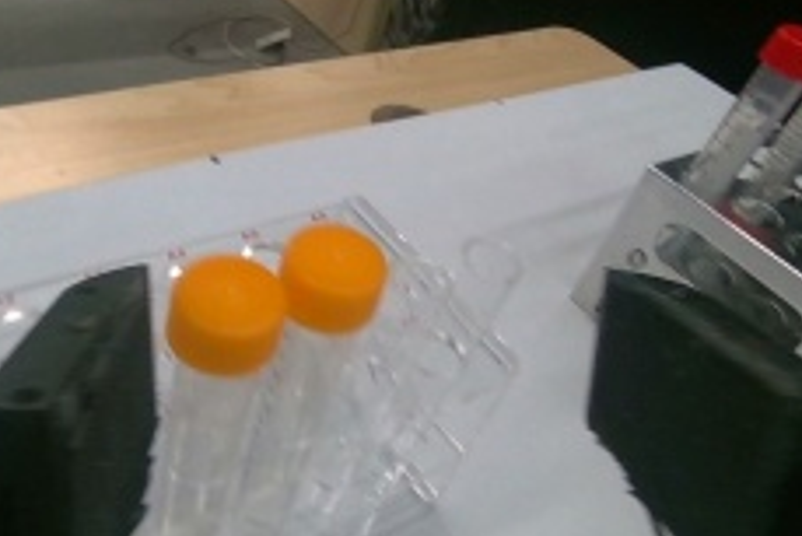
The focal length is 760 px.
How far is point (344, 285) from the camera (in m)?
0.142
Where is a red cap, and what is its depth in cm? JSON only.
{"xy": [800, 54], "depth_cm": 25.2}
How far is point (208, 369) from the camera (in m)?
0.135
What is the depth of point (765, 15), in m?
0.996
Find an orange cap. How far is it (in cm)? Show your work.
Location: (229, 306)
Edge pixels: (214, 374), (237, 257)
Span in pixels = √((237 - 214)² + (374 - 257)²) = 119 px
True span ≈ 2.1 cm
Distance from the camera = focal length · true span / span in pixels = 760 · 2.1 / 119 = 13.4 cm
